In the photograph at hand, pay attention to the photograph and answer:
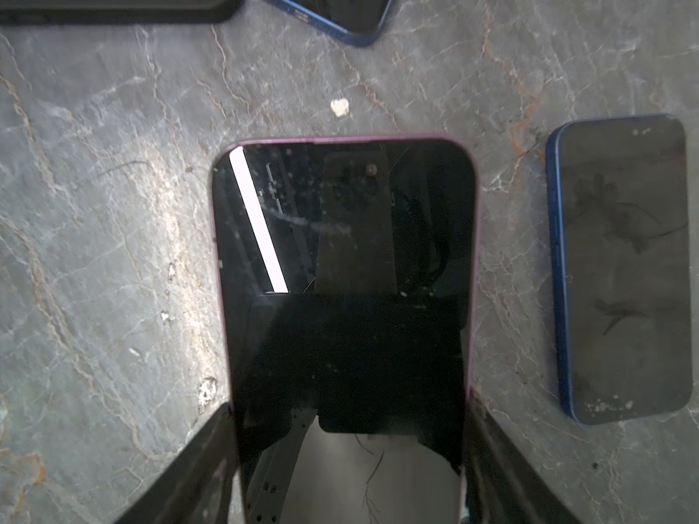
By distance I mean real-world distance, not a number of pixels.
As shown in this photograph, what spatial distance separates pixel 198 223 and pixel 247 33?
87 mm

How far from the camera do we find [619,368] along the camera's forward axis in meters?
0.157

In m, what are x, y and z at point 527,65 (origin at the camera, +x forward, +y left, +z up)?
(0.151, -0.092, 0.096)

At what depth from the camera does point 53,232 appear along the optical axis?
0.132 meters

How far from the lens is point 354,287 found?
0.081 meters

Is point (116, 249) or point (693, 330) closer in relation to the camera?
point (116, 249)

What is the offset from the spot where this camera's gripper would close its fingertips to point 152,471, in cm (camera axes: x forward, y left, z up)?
(4.6, 9.1, -4.5)

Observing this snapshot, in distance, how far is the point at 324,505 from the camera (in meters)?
0.092

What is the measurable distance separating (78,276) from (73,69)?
8.7cm

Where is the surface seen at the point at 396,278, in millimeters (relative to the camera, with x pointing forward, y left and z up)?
(80, -13, -4)

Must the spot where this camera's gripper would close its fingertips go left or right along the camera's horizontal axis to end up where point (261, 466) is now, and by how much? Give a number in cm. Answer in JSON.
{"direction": "left", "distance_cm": 2.5}

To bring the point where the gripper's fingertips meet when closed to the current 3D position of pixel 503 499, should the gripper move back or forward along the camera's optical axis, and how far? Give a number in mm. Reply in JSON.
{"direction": "back", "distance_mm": 25}

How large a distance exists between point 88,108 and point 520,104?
0.682 feet

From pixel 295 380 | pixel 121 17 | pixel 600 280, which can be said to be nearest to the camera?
pixel 295 380

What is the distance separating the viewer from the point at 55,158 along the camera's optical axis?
5.13 inches

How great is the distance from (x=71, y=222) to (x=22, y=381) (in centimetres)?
7.1

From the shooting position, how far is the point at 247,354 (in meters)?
0.085

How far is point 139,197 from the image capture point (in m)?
0.135

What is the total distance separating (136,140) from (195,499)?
136 mm

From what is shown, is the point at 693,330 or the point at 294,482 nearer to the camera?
the point at 294,482

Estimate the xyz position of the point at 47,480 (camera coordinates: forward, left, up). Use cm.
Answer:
(13.7, 13.8, -9.3)

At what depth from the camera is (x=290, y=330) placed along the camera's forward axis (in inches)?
3.26

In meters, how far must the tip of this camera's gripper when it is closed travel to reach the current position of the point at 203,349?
0.082

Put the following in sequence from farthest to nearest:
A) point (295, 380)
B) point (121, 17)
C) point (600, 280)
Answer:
point (600, 280) > point (121, 17) > point (295, 380)

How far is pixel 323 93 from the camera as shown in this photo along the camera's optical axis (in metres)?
0.141

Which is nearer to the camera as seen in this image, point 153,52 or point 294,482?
point 294,482

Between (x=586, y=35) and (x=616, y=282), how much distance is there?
0.404 feet
